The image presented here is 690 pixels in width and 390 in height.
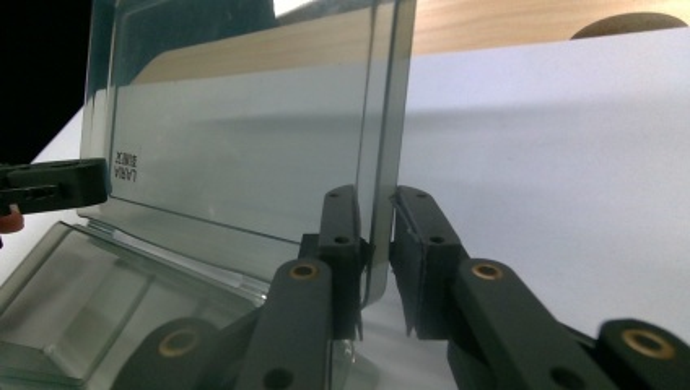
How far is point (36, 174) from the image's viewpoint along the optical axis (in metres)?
0.188

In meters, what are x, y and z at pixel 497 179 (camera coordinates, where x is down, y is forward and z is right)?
(-0.006, 0.141, 0.061)

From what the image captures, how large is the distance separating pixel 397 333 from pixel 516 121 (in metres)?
0.102

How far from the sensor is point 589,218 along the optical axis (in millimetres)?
118

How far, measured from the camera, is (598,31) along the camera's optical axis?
190 mm

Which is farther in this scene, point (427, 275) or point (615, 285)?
point (615, 285)

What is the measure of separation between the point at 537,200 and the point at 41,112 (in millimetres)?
902

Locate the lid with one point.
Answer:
(244, 138)

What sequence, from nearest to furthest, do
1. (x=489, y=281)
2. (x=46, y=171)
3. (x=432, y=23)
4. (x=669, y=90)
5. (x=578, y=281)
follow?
1. (x=489, y=281)
2. (x=578, y=281)
3. (x=669, y=90)
4. (x=46, y=171)
5. (x=432, y=23)

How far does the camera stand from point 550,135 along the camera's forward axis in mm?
141

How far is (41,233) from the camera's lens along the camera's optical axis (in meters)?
0.296

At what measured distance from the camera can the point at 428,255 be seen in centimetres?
7.4

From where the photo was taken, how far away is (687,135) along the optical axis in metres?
0.119

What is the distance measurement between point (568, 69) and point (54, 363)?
0.982 ft

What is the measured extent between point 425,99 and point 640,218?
0.105 meters

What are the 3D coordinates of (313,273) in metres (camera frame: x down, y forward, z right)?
(0.015, 0.069, -0.006)

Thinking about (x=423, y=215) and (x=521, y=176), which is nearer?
(x=423, y=215)

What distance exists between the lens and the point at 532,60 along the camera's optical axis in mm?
167
